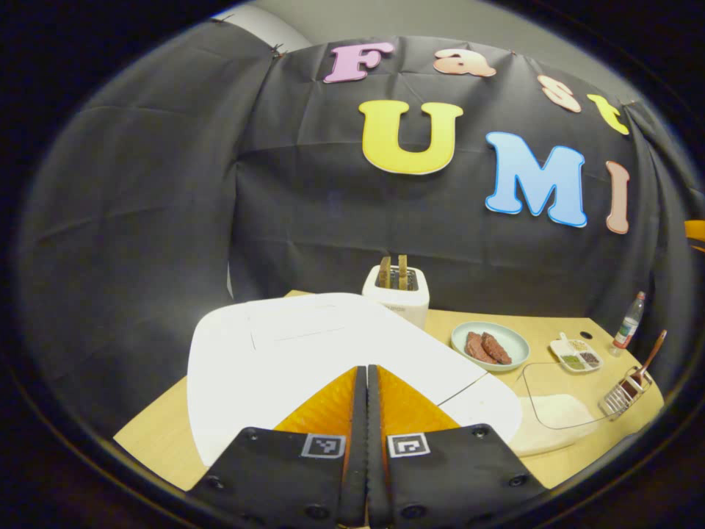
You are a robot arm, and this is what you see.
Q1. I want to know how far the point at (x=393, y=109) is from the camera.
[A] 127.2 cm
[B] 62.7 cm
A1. [B]

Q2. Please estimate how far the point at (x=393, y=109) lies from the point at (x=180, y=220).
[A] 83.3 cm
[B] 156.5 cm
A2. [A]

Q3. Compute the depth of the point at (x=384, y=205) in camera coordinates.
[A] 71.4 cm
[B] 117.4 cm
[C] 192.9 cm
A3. [A]

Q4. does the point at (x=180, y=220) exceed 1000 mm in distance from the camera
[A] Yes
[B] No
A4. [B]

